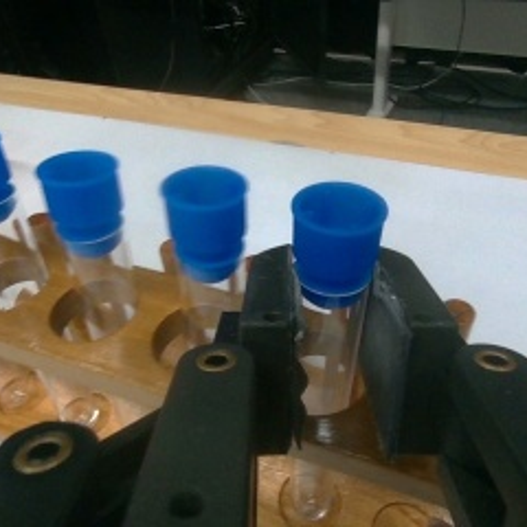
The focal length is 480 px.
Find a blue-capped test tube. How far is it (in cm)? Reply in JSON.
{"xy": [205, 189], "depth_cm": 9.1}
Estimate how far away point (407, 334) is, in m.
0.072
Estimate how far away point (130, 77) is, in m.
1.527
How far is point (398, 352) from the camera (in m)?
0.076
